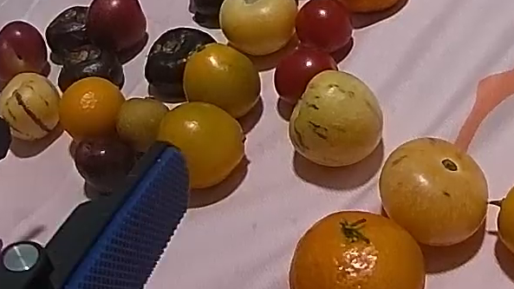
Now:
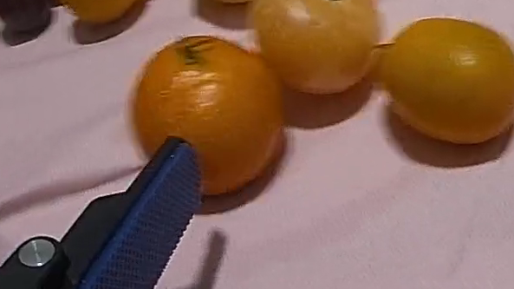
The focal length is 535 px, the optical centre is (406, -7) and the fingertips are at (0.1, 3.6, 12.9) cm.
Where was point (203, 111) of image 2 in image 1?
[375, 280]
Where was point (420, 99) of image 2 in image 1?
out of view
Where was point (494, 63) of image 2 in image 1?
out of view
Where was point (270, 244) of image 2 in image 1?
out of view
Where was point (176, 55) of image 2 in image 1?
[339, 233]
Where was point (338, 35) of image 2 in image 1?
[468, 202]
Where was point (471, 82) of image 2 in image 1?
out of view
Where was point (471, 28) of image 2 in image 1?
out of view
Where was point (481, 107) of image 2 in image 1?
out of view
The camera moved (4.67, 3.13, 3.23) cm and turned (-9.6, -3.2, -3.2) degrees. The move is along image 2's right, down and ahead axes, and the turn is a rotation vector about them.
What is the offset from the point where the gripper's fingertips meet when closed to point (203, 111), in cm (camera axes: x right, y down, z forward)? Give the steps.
Match in image 1: (375, 280)
Lens distortion: significant, but it mostly cancels in the depth
With the camera's turn undone = (375, 280) rotated by (9.6, 3.2, 3.2) degrees = (394, 172)
Parallax in x = 394 − 203 = 191 px
Pixels from centre = 394 − 406 = -12 px
Depth = (focal length × move right − pixels from centre × move ahead) ÷ parallax = (535 × 4.67 − (-12) × 3.23) ÷ 191 = (2498.45 − (-38.76)) ÷ 191 = 2537.21 ÷ 191 = 13.3 cm
Right of the camera ≈ -5.4 cm
Down from the camera ≈ 3.1 cm
From the fingertips = (right, down, depth) − fingertips = (-5.4, 3.1, 13.3) − (0.1, 3.6, 12.9) = (-5.5, -0.5, 0.4) cm
Between the fingers? no
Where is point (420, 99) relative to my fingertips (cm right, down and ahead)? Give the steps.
Match in image 1: out of view, so can't triangulate
Depth by eye ≈ 13.9 cm
Right of the camera = (x − centre x) × depth ÷ focal length = (420 − 406) × 13.9 ÷ 535 = 0.4 cm
Down from the camera = (y − centre y) × depth ÷ focal length = (99 − (-7)) × 13.9 ÷ 535 = 2.8 cm
From the fingertips = (right, down, depth) − fingertips = (0.4, 2.8, 13.9) − (0.1, 3.6, 12.9) = (0.3, -0.8, 1.0) cm
Between the fingers? maybe
